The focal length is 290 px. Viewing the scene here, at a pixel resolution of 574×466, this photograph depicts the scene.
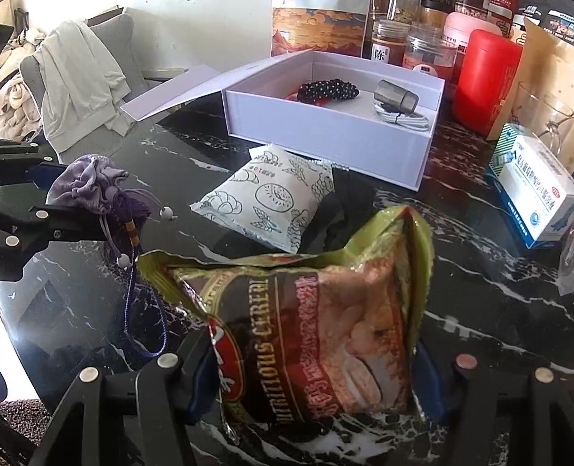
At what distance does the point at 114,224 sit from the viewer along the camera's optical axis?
0.14 metres

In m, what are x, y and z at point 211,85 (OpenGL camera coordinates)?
(-0.114, 0.212, -0.369)

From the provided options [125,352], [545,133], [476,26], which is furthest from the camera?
[476,26]

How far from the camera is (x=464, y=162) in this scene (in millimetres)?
290

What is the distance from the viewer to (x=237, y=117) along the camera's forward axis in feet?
1.01

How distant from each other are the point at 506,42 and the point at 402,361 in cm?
41.9

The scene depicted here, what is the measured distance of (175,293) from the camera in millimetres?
99

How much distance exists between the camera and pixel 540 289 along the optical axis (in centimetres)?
17.3

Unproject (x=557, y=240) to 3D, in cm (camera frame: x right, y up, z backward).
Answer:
(26.3, -0.9, -18.9)

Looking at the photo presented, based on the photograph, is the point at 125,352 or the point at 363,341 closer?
the point at 363,341

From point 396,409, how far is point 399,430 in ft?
0.24

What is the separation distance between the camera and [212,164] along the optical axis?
0.29m

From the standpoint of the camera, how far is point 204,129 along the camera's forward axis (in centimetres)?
34.7

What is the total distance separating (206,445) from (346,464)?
78 mm

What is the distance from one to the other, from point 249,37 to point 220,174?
625mm

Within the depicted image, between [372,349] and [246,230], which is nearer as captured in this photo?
[372,349]

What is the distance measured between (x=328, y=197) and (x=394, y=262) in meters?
0.17

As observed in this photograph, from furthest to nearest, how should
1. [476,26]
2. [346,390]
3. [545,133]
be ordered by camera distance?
1. [476,26]
2. [545,133]
3. [346,390]

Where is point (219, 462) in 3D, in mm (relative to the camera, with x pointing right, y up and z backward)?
(-41, -127, -120)

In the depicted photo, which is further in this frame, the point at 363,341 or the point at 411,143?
the point at 411,143

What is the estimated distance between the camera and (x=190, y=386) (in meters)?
0.07

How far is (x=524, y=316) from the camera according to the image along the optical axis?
0.16 metres

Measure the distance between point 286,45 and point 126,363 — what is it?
52.0 cm
